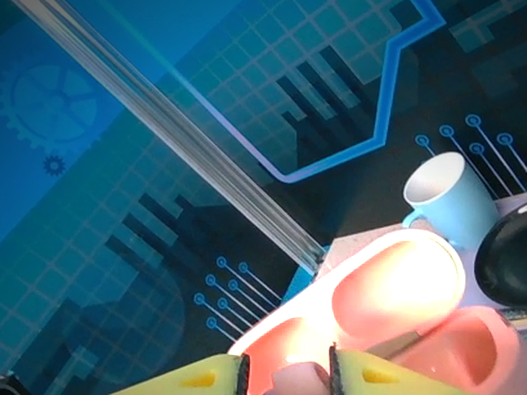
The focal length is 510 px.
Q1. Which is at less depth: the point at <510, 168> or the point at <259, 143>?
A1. point at <510, 168>

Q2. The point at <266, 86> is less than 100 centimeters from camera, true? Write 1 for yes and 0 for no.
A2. 1

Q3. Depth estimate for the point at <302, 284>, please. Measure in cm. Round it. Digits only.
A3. 92

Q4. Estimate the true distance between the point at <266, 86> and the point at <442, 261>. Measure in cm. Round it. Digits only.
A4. 63

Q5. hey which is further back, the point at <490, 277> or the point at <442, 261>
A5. point at <490, 277>

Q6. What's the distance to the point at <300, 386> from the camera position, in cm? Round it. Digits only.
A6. 9

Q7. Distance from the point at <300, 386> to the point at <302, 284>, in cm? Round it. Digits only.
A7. 85

